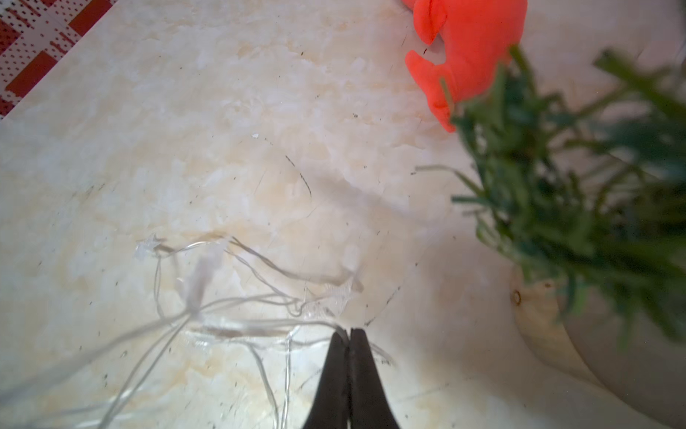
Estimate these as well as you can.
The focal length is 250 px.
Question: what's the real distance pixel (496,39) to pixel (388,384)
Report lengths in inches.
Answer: Roughly 9.8 inches

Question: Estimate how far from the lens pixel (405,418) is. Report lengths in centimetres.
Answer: Roughly 16.2 centimetres

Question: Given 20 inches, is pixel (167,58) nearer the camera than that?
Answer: Yes

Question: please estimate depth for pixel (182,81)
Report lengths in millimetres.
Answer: Roughly 288 millimetres

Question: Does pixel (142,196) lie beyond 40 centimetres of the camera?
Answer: No

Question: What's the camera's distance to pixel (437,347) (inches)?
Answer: Roughly 6.7 inches

